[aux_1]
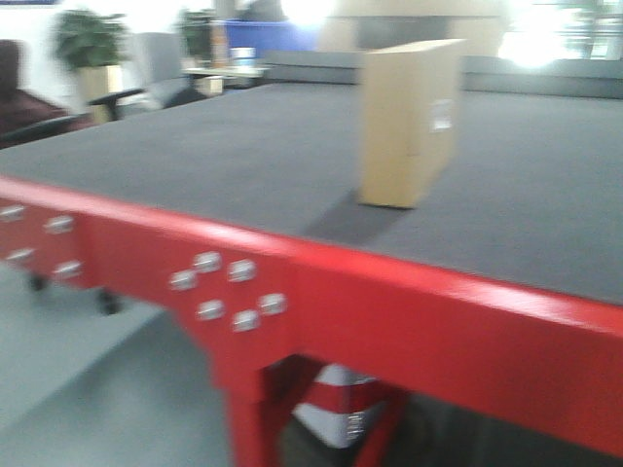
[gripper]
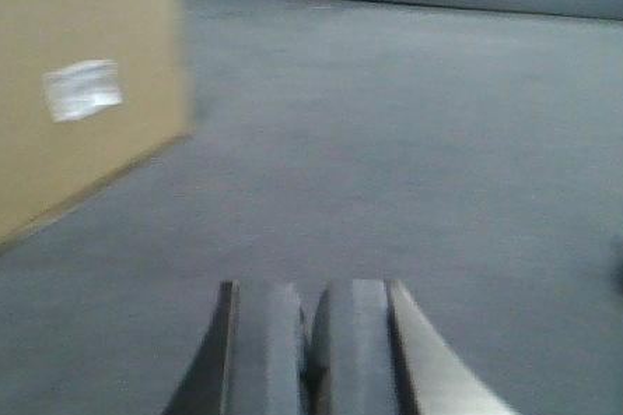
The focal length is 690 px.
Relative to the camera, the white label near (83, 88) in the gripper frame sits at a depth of 20.5 inches.
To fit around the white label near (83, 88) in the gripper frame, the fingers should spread 1.7 inches.
